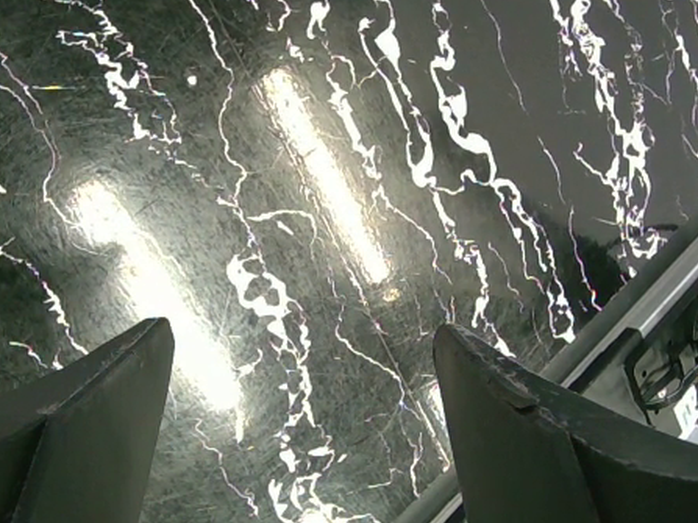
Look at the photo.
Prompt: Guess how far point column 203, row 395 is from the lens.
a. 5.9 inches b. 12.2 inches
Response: b. 12.2 inches

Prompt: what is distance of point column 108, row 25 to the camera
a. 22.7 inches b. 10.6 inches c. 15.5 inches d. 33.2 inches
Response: b. 10.6 inches

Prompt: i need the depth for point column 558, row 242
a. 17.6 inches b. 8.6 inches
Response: a. 17.6 inches

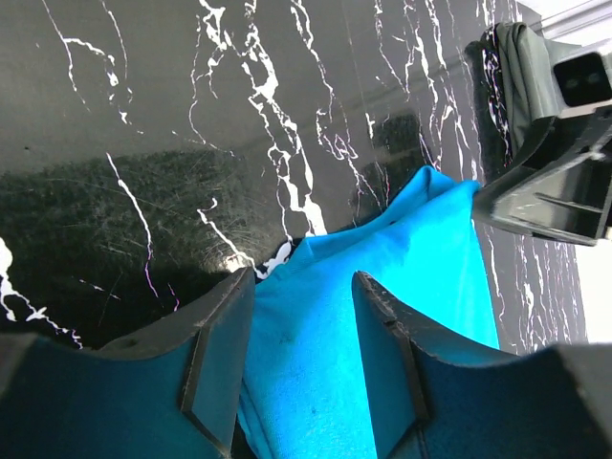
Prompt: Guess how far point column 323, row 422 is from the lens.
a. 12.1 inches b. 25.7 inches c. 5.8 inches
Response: c. 5.8 inches

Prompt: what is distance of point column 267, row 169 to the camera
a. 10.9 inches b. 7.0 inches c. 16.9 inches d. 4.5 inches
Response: b. 7.0 inches

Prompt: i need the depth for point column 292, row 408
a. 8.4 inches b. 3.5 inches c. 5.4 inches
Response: c. 5.4 inches

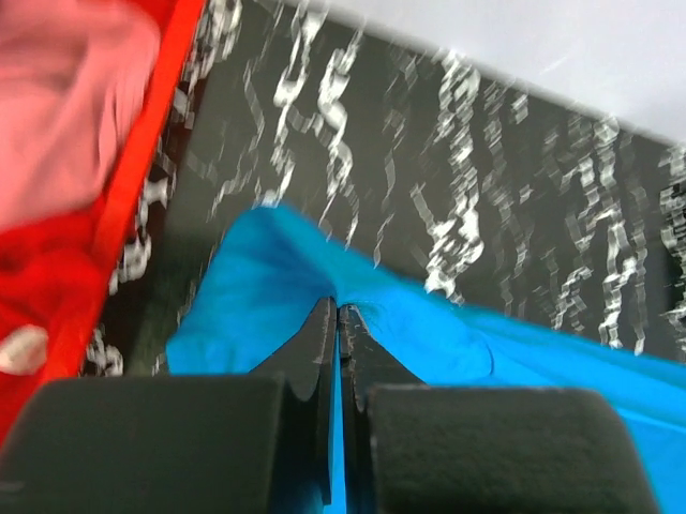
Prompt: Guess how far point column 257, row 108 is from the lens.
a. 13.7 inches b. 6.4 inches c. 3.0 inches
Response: a. 13.7 inches

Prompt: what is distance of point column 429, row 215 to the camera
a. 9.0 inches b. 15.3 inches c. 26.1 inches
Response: b. 15.3 inches

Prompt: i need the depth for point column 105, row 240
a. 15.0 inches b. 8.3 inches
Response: b. 8.3 inches

